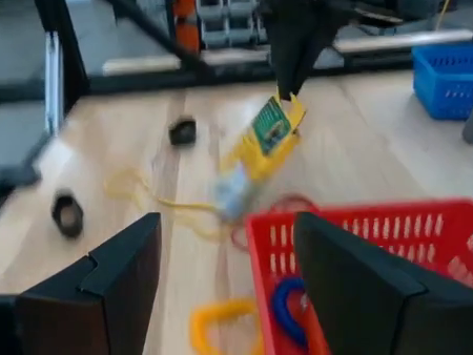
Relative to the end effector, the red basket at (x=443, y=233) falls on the right.
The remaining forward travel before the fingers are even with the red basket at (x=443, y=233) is 10.7 centimeters.
